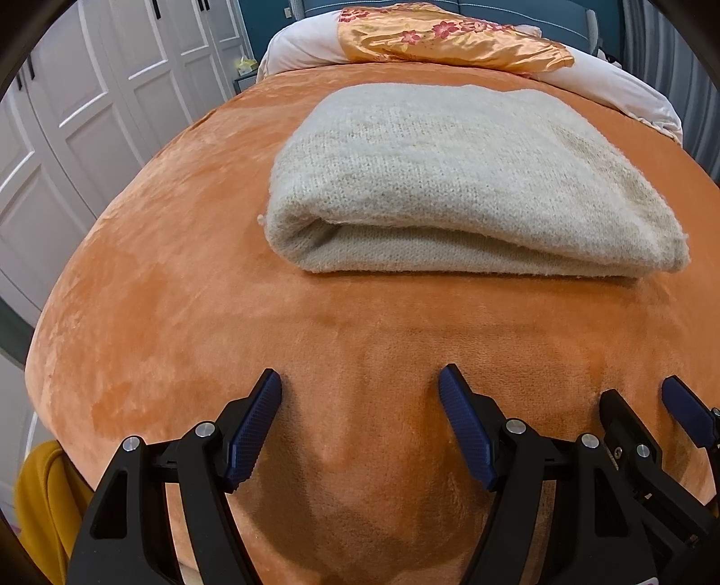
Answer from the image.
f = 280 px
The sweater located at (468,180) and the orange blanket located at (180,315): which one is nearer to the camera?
The sweater.
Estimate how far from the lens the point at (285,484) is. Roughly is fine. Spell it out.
Ninety-four millimetres.
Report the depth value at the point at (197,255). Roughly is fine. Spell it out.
One hundred seventy-eight millimetres.
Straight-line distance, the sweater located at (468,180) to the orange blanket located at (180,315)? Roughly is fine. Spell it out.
One hundred seventy-three millimetres.
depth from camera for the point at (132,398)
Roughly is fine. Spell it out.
One hundred eighteen millimetres.
